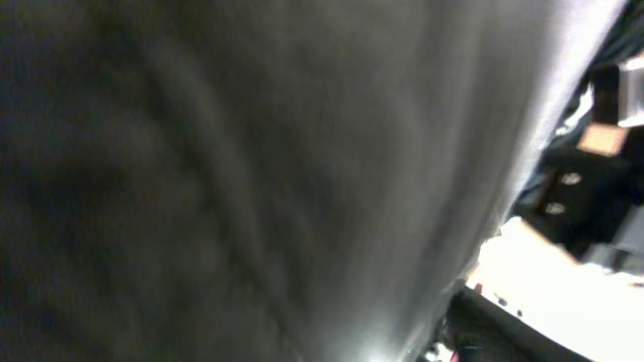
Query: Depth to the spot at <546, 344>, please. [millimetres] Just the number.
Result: 58
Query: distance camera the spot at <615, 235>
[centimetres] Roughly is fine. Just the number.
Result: 19
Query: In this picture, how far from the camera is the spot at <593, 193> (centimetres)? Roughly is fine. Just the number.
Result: 21
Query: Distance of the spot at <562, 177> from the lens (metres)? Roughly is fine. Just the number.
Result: 0.22
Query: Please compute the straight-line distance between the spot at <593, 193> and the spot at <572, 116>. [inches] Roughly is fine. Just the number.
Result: 17
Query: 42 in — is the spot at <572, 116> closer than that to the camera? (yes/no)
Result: yes
